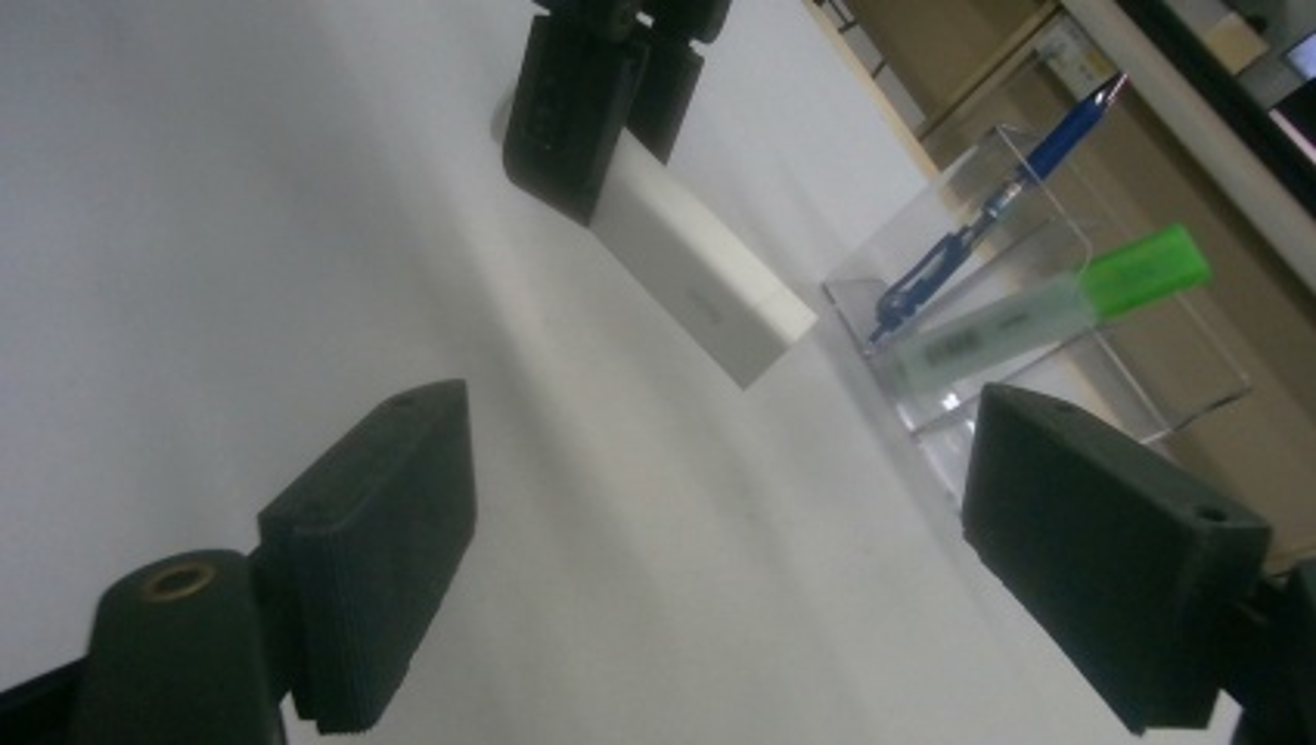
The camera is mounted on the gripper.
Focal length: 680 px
Before I do anything, I need to know how wide the marker is.
About 2.2 cm
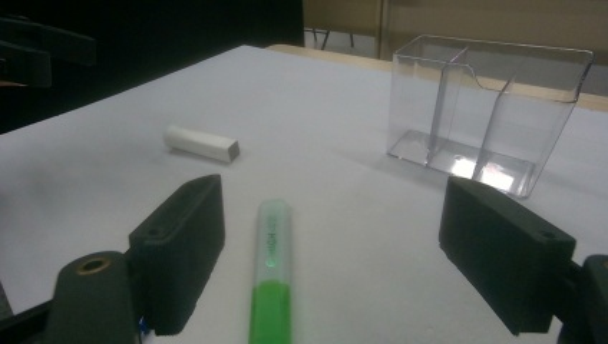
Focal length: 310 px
Before I do anything, I need to know how wide the white eraser-like stick is.
About 2.5 cm
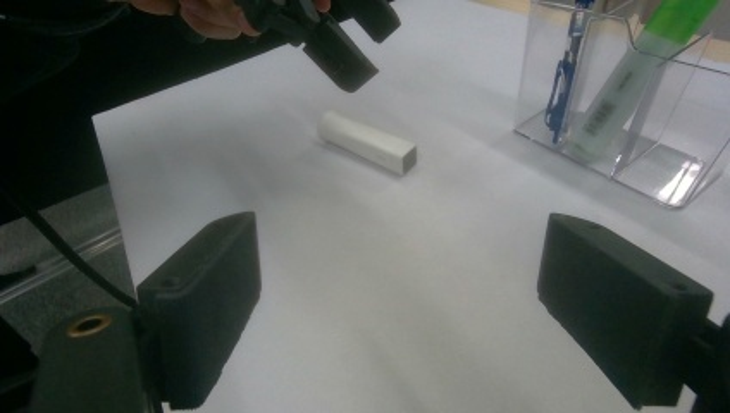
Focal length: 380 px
Before I do anything, I need to know how wide the white stick is.
About 2.4 cm
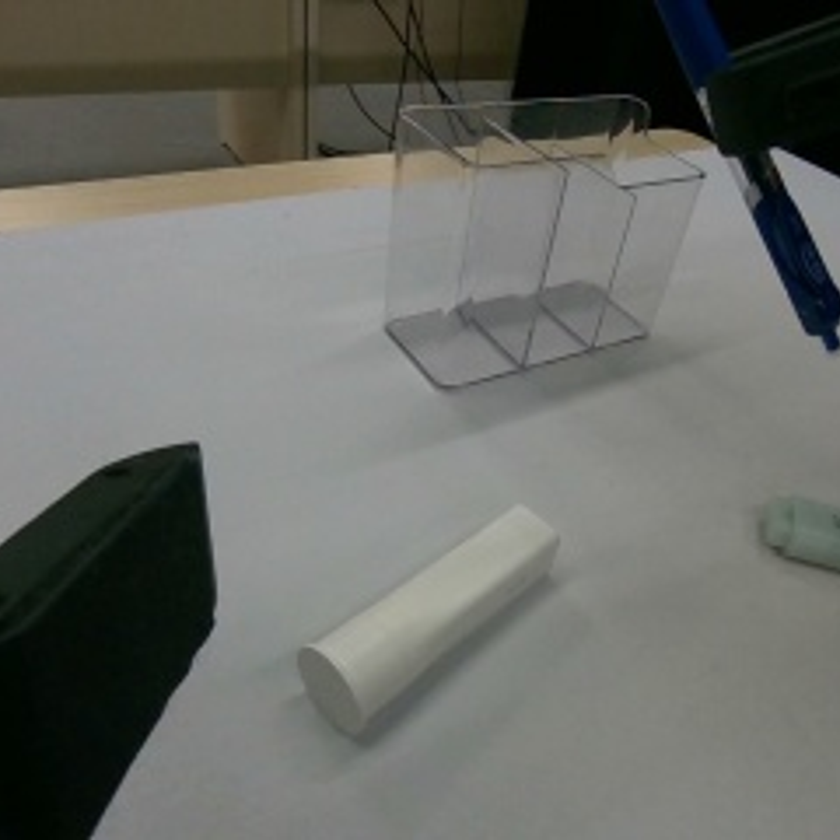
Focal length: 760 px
Before I do anything, I need to know how wide the white cylinder is.
About 2.4 cm
